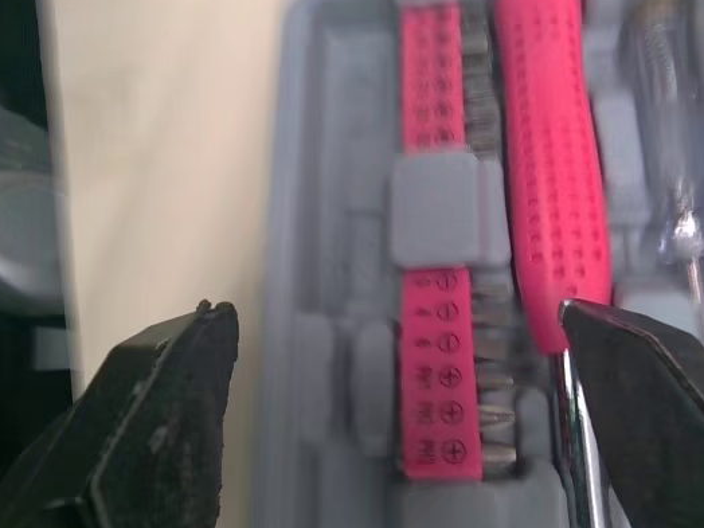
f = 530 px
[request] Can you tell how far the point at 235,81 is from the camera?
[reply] 16.9 cm
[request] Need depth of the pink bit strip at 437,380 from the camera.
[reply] 11.8 cm
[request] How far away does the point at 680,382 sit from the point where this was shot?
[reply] 6.4 cm
